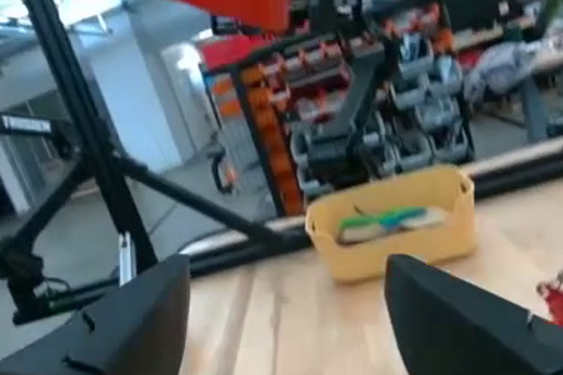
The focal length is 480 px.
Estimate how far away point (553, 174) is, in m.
0.67
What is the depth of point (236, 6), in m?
0.25
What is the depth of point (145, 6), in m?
5.26
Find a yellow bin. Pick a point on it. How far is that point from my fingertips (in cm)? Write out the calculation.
Where the fingertips would meet: pixel (285, 273), depth ~ 10.9 cm
Yellow bin: pixel (433, 187), depth ~ 66.3 cm
Forward = object depth - fingertip depth = 66.3 - 10.9 = 55.4 cm
Right of the fingertips ~ 25.8 cm
Down from the fingertips ~ -2.3 cm
Straight-line distance = sqrt(forward**2 + right**2 + down**2) = sqrt(55.4**2 + 25.8**2 + (-2.3)**2) = 61.2 cm
